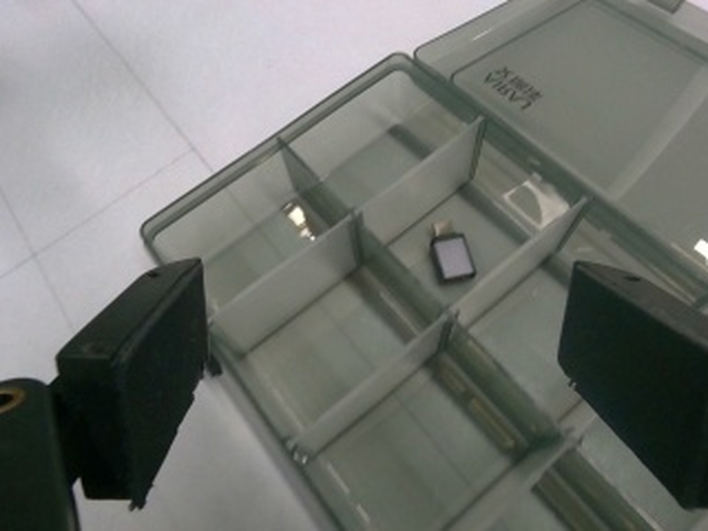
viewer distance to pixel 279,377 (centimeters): 19
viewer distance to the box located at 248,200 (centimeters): 21
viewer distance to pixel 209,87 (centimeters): 26
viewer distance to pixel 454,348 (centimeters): 17
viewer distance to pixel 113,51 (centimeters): 28
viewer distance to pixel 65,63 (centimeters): 28
